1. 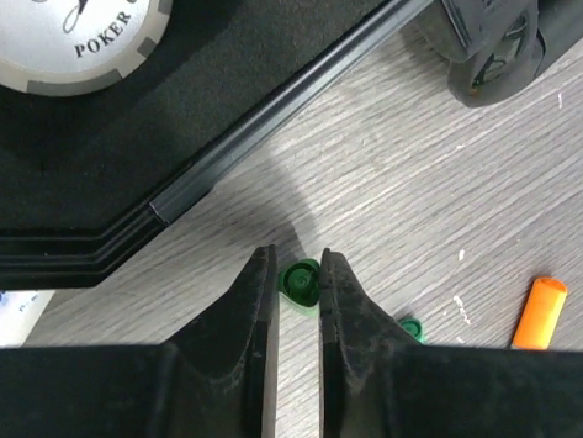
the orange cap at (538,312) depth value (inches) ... 8.2
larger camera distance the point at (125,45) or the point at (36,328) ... point at (36,328)
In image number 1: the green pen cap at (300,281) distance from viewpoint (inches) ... 6.3
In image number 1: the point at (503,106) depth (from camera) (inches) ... 6.7
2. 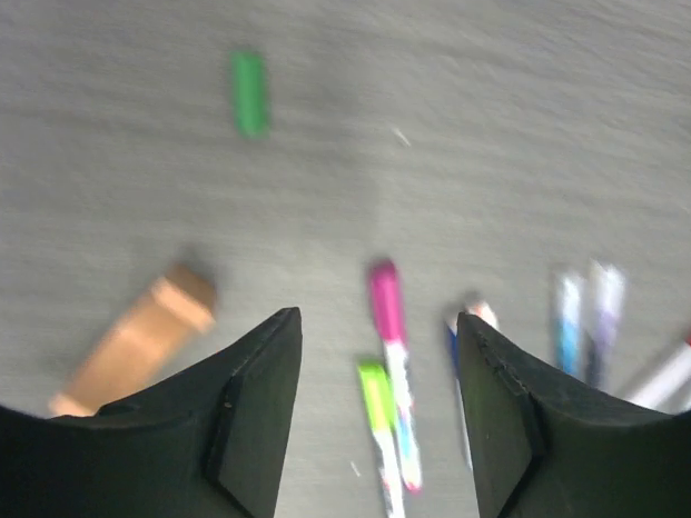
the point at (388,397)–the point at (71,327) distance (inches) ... 6.1
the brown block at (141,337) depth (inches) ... 8.5
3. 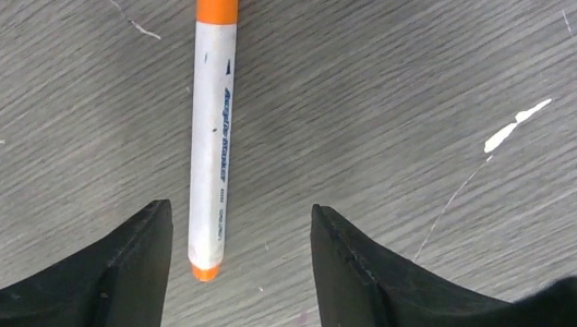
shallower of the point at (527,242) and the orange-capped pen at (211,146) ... orange-capped pen at (211,146)
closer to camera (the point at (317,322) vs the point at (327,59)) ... point at (327,59)
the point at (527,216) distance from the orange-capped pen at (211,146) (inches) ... 4.8
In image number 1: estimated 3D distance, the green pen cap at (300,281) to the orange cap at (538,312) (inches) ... 4.3
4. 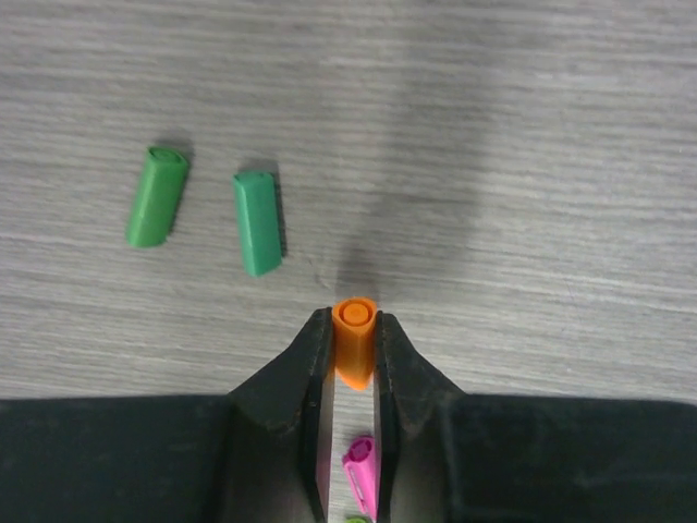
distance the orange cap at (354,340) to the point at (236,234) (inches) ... 2.1
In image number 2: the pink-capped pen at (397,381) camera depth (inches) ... 9.9
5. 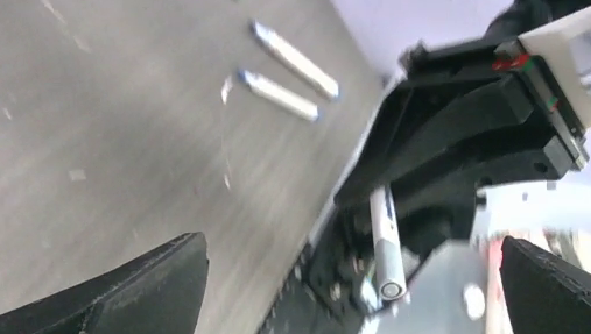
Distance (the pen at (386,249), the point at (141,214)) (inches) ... 7.7
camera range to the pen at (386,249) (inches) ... 9.1
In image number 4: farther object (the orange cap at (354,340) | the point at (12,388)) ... point at (12,388)
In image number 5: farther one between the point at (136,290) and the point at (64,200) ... point at (64,200)
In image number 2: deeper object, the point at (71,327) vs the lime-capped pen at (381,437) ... lime-capped pen at (381,437)
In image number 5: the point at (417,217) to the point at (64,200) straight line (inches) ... 10.6
